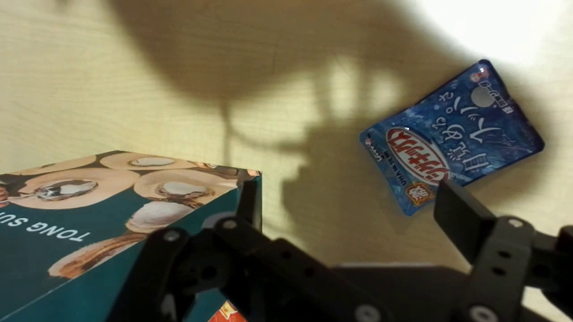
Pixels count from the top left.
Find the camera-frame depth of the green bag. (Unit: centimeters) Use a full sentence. The camera is separated from the green bag by 19.8 cm.
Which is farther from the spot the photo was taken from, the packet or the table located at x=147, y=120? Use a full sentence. Of the two, the packet and the table, the farther is the table.
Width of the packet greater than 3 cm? Yes.
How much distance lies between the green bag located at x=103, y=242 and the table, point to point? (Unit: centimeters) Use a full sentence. A straight line from the green bag to the table would be 23.4 cm long.
